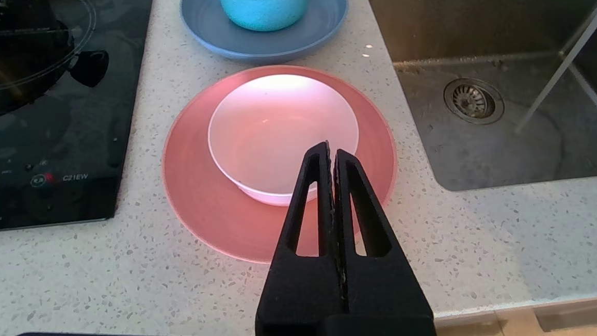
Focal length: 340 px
- The pink plate @ <202, 208> from the smaller pale dish @ <274, 120>, distance, in centimetres? Just the number.
= 9.5
- which one is more distant the pink plate @ <202, 208> or the smaller pale dish @ <274, 120>
= smaller pale dish
- Is the surface at <488, 98> out past 30 centimetres from the camera? Return a boolean.
= True
- How far away does the surface at <9, 302> sit from the point where this was shot, in centimetres? Just the number.
= 22.8
- In this picture, how far from the camera is the surface at <519, 196>, in centimetres? Just the number.
= 29.5
- What's the camera's distance to the surface at <75, 325>, in centimetres? Just the number.
= 22.3
- In three-dimensional space, how far apart are the surface at <223, 301> and the surface at <519, 196>, in centimetres? Just the number.
= 26.5
- Tell me the distance from the viewpoint to the surface at <107, 123>. I need it in centimetres. Just the number.
= 29.8
